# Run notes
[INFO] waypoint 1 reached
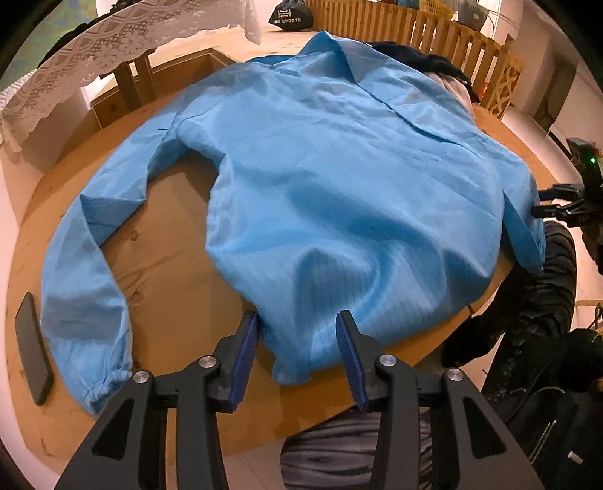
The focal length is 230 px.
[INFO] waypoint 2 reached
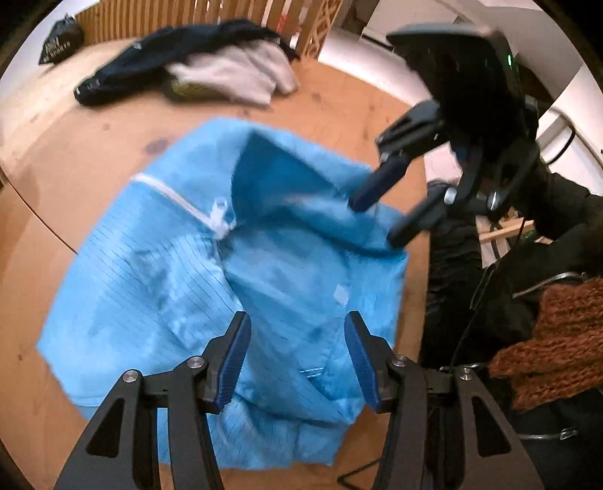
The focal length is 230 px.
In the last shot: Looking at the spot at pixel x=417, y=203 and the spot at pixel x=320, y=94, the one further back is the spot at pixel x=320, y=94.
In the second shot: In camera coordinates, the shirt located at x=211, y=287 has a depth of fourteen centimetres.
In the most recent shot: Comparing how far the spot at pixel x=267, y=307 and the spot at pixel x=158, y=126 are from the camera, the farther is the spot at pixel x=158, y=126.
